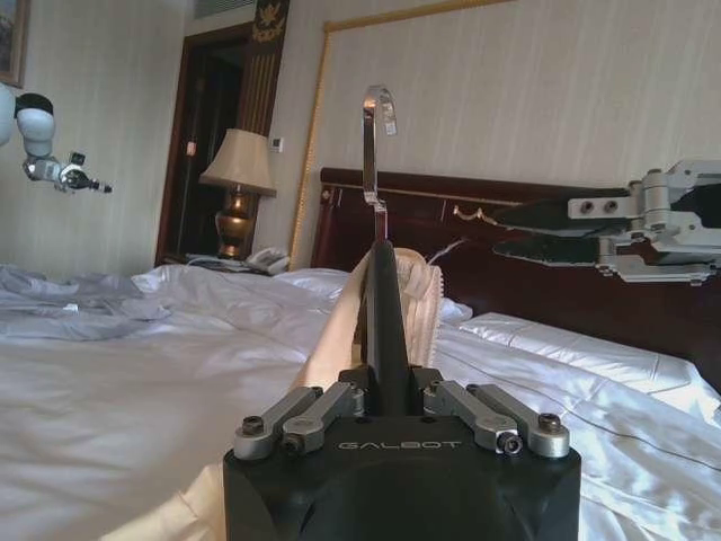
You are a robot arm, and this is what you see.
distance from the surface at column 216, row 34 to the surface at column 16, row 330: 9.6 ft
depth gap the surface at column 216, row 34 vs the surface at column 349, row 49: 2.4 ft
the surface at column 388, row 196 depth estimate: 7.0 ft
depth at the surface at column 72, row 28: 9.3 ft
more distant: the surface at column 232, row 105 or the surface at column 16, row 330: the surface at column 232, row 105
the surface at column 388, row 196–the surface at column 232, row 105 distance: 6.6 ft
